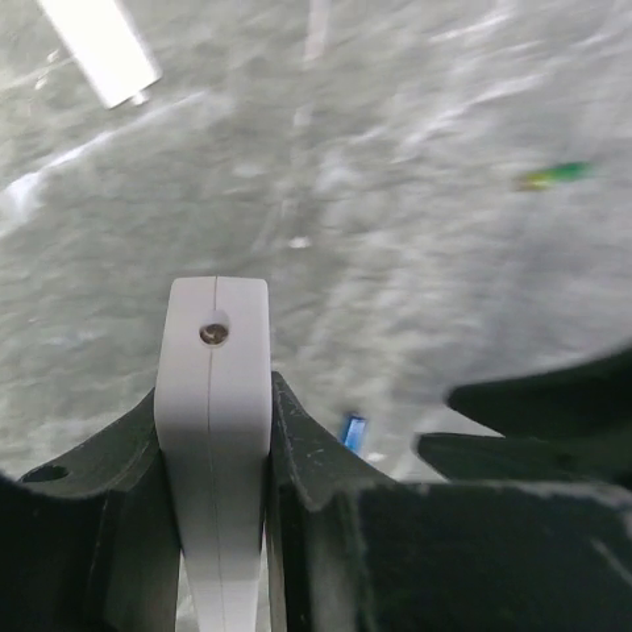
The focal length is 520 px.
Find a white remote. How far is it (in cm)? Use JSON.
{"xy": [213, 404], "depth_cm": 8.6}
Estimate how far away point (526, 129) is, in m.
0.286
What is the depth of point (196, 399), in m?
0.087
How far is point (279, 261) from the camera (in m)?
0.245
